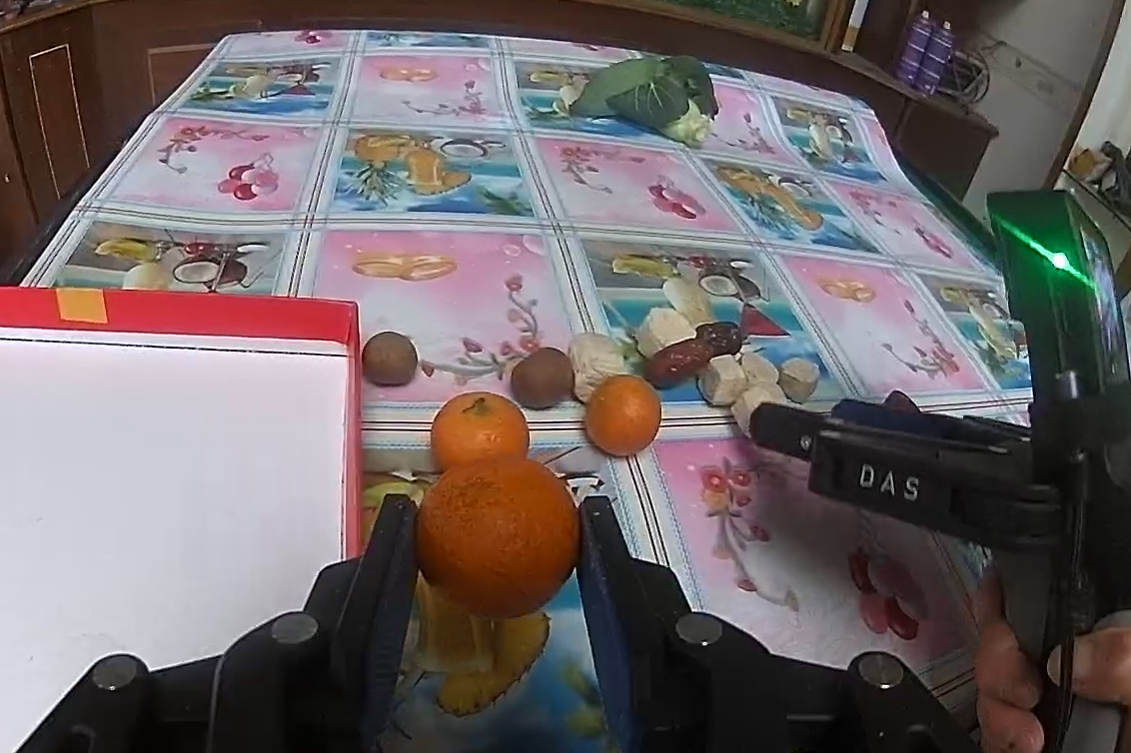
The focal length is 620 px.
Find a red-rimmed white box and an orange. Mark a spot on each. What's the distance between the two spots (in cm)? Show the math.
Red-rimmed white box: at (6, 489), depth ≈ 17.0 cm
Orange: at (495, 530), depth ≈ 10.8 cm
Gap in the image plane ≈ 18.1 cm
Depth gap = 17.0 − 10.8 = 6.2 cm
Straight-line distance = √(gap in the image plane² + depth gap²) = √(18.1² + 6.2²) = 19.1 cm
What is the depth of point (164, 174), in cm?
35.0
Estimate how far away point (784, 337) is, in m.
0.318
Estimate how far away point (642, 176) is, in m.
0.439
